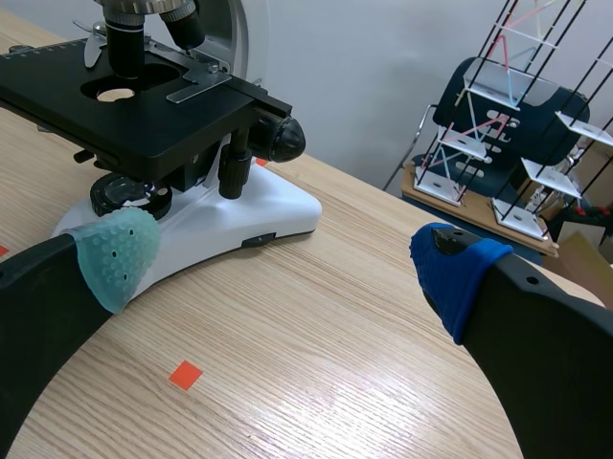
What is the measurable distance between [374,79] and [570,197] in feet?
2.675

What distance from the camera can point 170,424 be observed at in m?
0.277

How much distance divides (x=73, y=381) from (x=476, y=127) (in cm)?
127.2

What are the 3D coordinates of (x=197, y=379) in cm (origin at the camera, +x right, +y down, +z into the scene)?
(-9.5, 12.5, 30.6)

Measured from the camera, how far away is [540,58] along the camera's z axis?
115.0 centimetres

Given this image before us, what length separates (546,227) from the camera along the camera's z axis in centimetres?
130.1

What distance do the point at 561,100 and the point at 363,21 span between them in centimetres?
68.2

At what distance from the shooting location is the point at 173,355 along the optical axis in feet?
1.036

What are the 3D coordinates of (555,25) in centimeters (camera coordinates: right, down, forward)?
(72.2, -60.4, 110.1)

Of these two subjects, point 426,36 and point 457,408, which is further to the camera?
point 426,36

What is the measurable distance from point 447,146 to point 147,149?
1.247 metres

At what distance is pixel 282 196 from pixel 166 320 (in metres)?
0.177

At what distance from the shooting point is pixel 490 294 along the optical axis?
9.1cm

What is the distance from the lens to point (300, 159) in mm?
608

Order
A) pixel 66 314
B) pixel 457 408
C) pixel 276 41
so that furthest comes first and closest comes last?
1. pixel 276 41
2. pixel 457 408
3. pixel 66 314

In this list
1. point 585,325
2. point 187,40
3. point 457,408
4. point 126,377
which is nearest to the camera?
point 585,325

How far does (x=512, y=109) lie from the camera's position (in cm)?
117.4

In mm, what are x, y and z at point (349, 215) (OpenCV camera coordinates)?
(51, -17, 531)

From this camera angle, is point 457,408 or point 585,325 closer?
point 585,325

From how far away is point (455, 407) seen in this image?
35.4 centimetres

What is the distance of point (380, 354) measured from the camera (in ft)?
1.230

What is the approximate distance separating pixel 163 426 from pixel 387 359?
0.210 m

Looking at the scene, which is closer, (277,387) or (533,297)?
(533,297)
